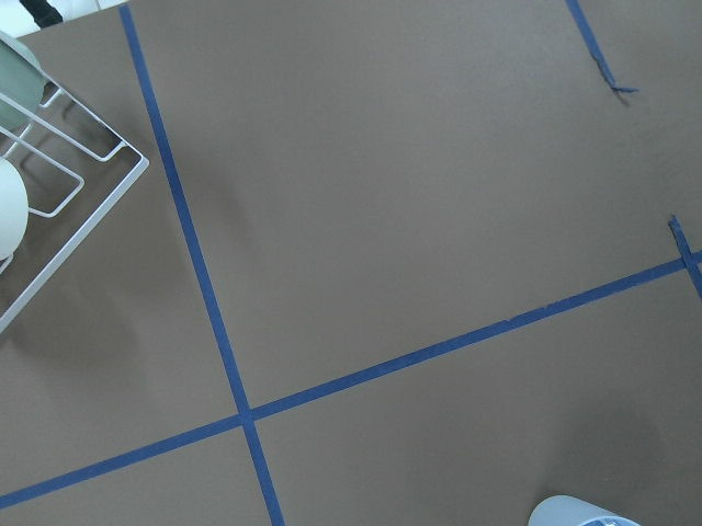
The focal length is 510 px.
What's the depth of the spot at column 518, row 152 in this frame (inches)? About 17.8 in from the camera.
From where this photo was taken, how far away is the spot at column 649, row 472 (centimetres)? I'd estimate 41.2 cm.
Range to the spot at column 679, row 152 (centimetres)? I'd estimate 45.1 cm.
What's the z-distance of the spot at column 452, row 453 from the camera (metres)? It's 0.416 m away.
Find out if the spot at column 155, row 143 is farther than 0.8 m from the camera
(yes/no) no
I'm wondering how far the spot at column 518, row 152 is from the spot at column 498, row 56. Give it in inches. Just about 3.7 in.
